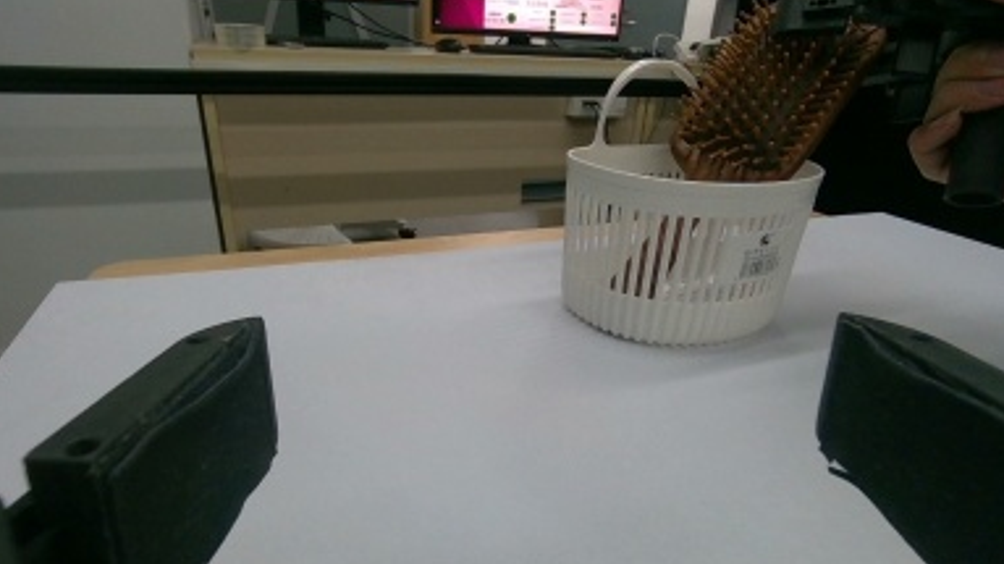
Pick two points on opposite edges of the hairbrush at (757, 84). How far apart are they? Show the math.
Actual size ≈ 8.1 cm
Edges: (714, 55), (827, 132)
Apparent size = √((827 - 714)² + (132 - 55)²) = 137 px
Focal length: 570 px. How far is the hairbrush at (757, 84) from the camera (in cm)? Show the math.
Distance = focal length × actual size / apparent size = 570 × 8.1 / 137 = 33.7 cm
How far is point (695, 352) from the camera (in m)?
0.336
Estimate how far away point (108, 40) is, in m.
1.110
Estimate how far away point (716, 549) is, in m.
0.204
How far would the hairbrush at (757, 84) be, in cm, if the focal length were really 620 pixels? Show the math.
Distance = focal length × actual size / apparent size = 620 × 8.1 / 137 = 36.7 cm
